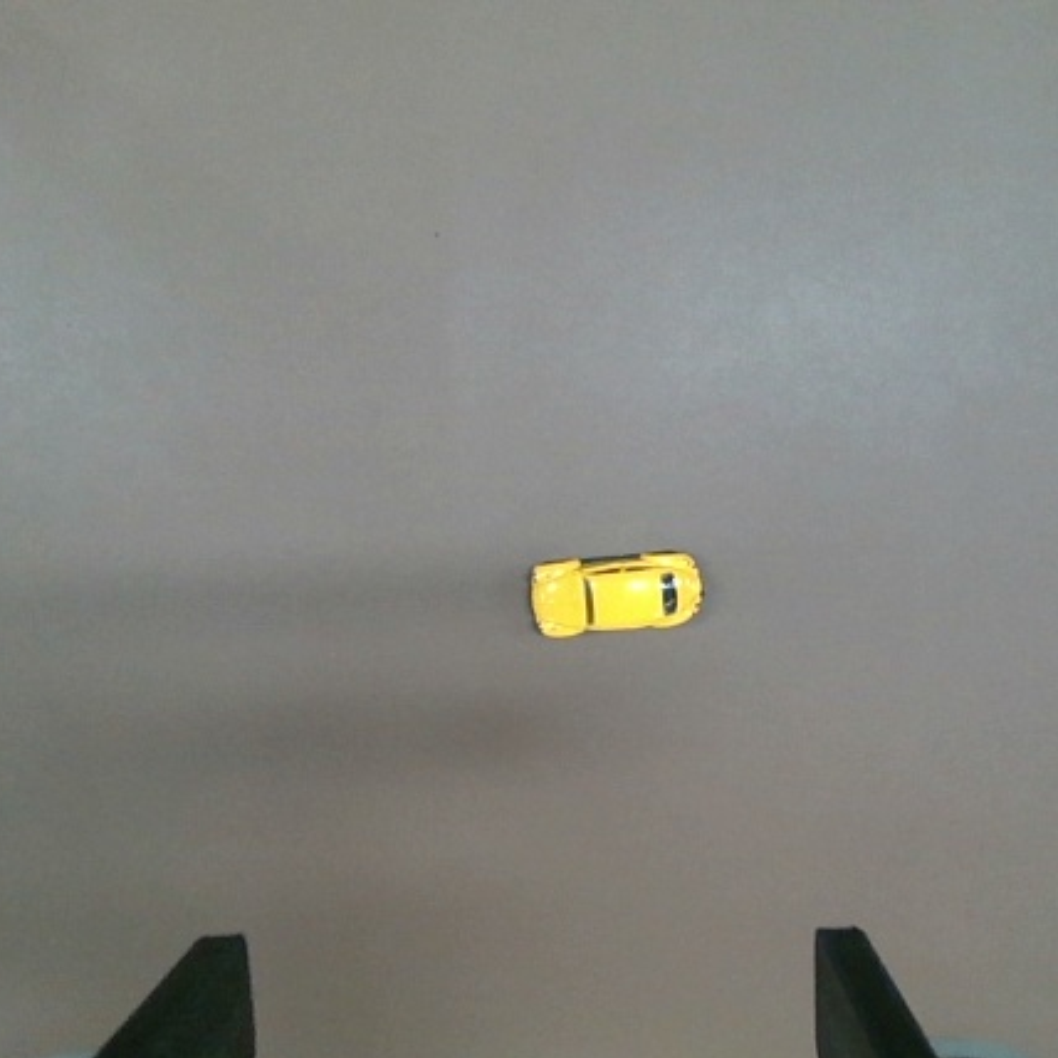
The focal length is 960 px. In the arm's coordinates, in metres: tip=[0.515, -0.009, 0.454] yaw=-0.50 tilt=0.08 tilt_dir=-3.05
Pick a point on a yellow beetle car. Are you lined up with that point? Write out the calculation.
Yellow beetle car: pixel (634, 592)
Spot straight below the gripper: (620, 584)
Offset right in the image ≈ 0.008 m
Offset up in the image ≈ -0.004 m
Image right, in the arm's axes = (cos(yaw), sin(yaw)) = (cos(-0.50), sin(-0.50)) = (0.878, -0.479)
Image up, in the arm's axes = (-sin(yaw), cos(yaw)) = (0.479, 0.878)
Move = offset right · image right + offset up · image up = 0.008 · (0.878, -0.479) + (-0.004) · (0.479, 0.878) = (0.005, -0.007) m
New position = tip + move = (0.515, -0.009) + (0.005, -0.007) = (0.520, -0.016) m
Distance to move = √(0.005² + (-0.007)²) = 0.009 m
Lined up (within 0.02 m)? 0.009 < 0.02, so yes
